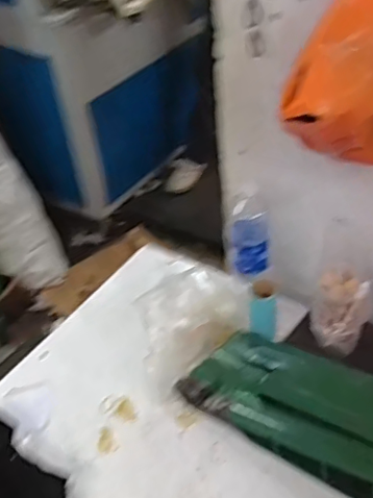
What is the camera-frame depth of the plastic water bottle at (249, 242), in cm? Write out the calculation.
Opposite edges: (247, 195), (249, 278)
Physical span across the line of sight ≈ 16.8 cm
Apparent span = sqrt((249 - 247)^2 + (278 - 195)^2) = 83 px
Focal length ≈ 590 px
Distance = focal length * physical span / apparent span = 590 * 16.8 / 83 = 119.4 cm
